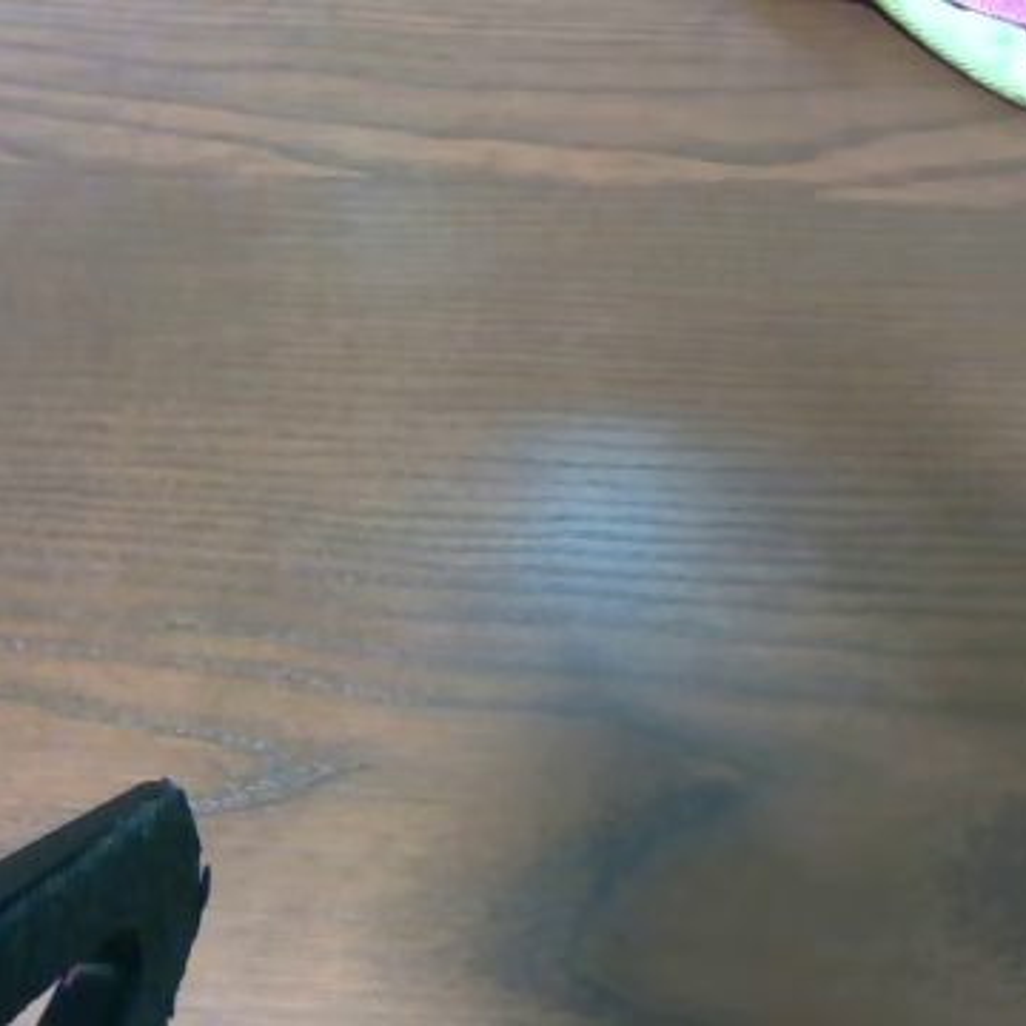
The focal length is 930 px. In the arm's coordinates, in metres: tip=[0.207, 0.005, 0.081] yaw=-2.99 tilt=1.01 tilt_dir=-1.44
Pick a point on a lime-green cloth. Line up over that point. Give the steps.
Lime-green cloth: pixel (984, 44)
Spot straight below the gripper: (607, 964)
Error right in the picture ≈ 0.122 m
Error up in the picture ≈ 0.276 m
Picture right, in the arm's axes = (cos(yaw), sin(yaw)) = (cos(-2.99), sin(-2.99)) = (-0.989, -0.151)
Picture up, in the arm's axes = (-sin(yaw), cos(yaw)) = (0.151, -0.989)
Move = error right × picture right + error up × picture up = 0.122 × (-0.989, -0.151) + 0.276 × (0.151, -0.989) = (-0.079, -0.291) m
Goal = tip + move = (0.207, 0.005) + (-0.079, -0.291) = (0.128, -0.286) m
Distance to move = √((-0.079)² + (-0.291)²) = 0.302 m
Lined up before the move (within 0.02 m)? 0.302 ≥ 0.02, so no
